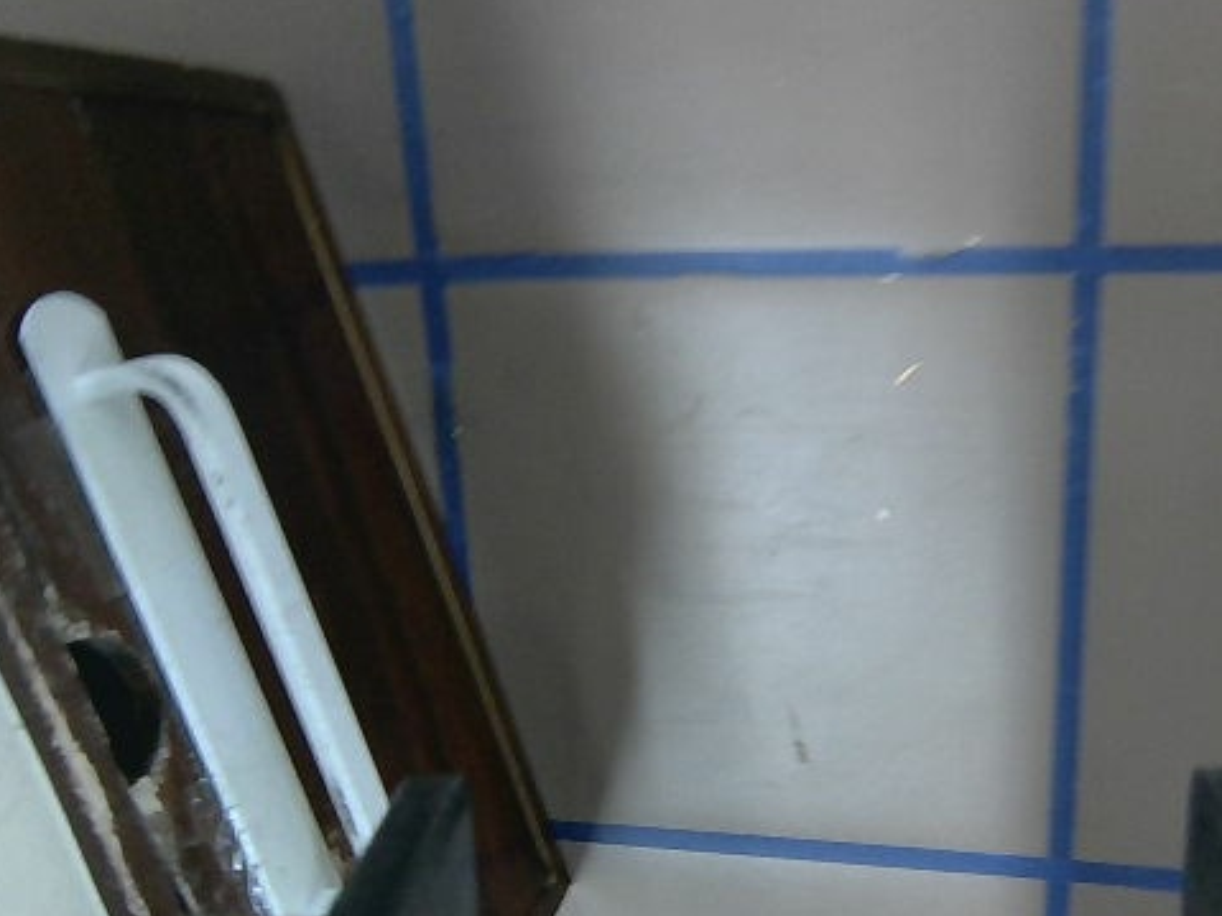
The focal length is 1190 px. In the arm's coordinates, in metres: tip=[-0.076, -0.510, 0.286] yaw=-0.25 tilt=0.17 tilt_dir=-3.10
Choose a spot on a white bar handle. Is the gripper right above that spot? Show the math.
White bar handle: at (93, 389)
Where the gripper would land: (913, 423)
Gap right in the image ≈ -0.197 m
Gap up in the image ≈ 0.035 m
Image right, in the arm's axes = (cos(yaw), sin(yaw)) = (cos(-0.25), sin(-0.25)) = (0.969, -0.247)
Image up, in the arm's axes = (-sin(yaw), cos(yaw)) = (0.247, 0.969)
Move = gap right * image right + gap up * image up = -0.197 * (0.969, -0.247) + 0.035 * (0.247, 0.969) = (-0.182, 0.083) m
Target = tip + move = (-0.076, -0.510) + (-0.182, 0.083) = (-0.258, -0.427) m
Length of the move = sqrt((-0.182)^2 + 0.083^2) = 0.200 m
Lined up (within 0.02 m)? 0.200 >= 0.02, so no
